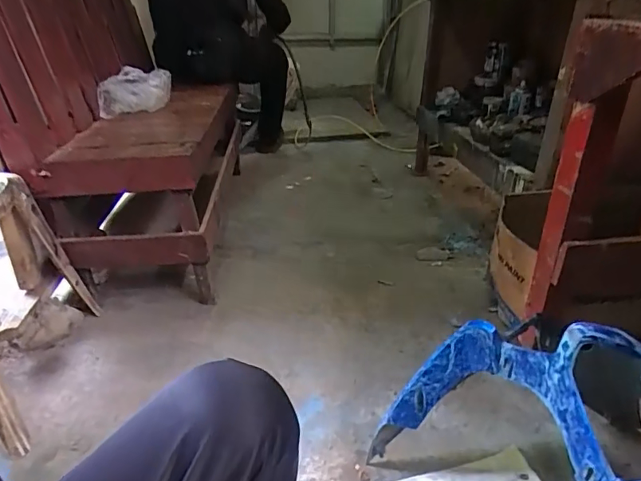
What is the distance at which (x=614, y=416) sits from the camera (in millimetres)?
870

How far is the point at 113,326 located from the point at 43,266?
217mm

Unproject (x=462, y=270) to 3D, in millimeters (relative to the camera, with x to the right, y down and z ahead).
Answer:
(408, 86, 1389)

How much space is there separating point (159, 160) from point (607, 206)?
1003mm

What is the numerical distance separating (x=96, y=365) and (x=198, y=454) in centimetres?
85.2

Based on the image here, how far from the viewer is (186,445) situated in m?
0.347

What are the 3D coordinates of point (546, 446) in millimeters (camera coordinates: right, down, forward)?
(410, 374, 874)

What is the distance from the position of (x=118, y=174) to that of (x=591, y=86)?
890 millimetres

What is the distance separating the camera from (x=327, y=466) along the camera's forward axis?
0.832m

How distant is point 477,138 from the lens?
145.3 cm

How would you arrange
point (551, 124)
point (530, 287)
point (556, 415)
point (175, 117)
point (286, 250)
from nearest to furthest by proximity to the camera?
point (556, 415) → point (530, 287) → point (551, 124) → point (175, 117) → point (286, 250)

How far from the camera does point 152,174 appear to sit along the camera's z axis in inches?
39.72

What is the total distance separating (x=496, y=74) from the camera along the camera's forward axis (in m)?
1.639

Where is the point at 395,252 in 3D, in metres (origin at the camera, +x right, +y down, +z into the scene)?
(0.240, 0.037, 1.551)

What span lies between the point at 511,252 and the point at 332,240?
66.5cm

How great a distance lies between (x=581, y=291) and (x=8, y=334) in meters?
1.210

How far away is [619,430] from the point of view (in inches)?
34.36

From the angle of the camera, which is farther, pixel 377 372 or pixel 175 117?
pixel 175 117

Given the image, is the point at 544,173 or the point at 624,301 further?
the point at 544,173

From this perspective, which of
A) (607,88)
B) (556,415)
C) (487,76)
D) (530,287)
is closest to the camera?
(556,415)

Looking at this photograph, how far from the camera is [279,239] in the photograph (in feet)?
5.148

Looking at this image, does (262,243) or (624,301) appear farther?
(262,243)

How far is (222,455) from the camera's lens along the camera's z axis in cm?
34.1
